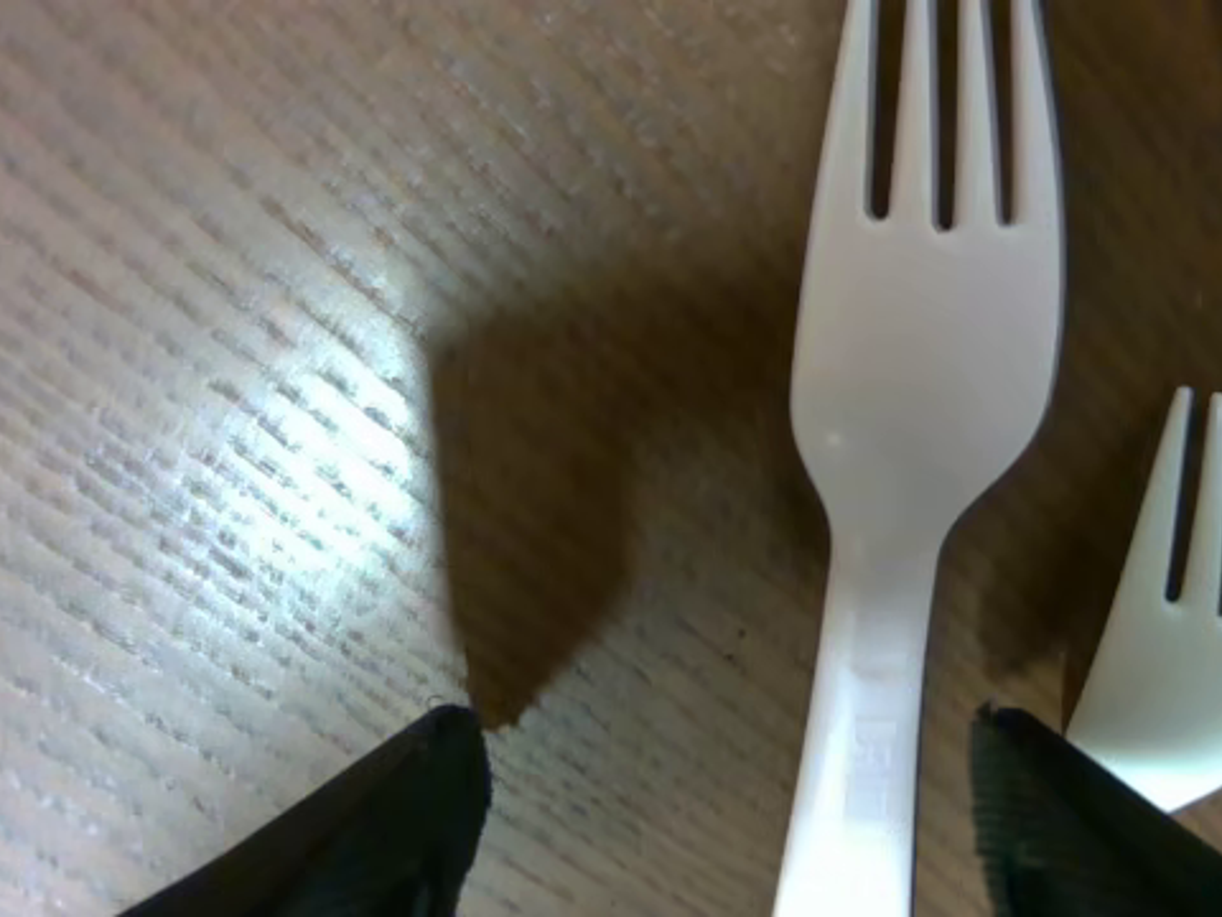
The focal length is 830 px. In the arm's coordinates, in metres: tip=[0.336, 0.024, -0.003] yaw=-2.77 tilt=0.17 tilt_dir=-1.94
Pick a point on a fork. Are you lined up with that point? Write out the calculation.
Fork: at (930, 306)
Where the gripper would land: (700, 705)
Offset right in the picture ≈ 0.024 m
Offset up in the picture ≈ 0.050 m
Picture right, in the arm's axes = (cos(yaw), sin(yaw)) = (cos(-2.77), sin(-2.77)) = (-0.932, -0.363)
Picture up, in the arm's axes = (-sin(yaw), cos(yaw)) = (0.363, -0.932)
Move = offset right × picture right + offset up × picture up = 0.024 × (-0.932, -0.363) + 0.050 × (0.363, -0.932) = (-0.004, -0.055) m
Goal = tip + move = (0.336, 0.024) + (-0.004, -0.055) = (0.332, -0.031) m
Length of the move = √((-0.004)² + (-0.055)²) = 0.055 m
Lined up (within 0.02 m)? 0.055 ≥ 0.02, so no
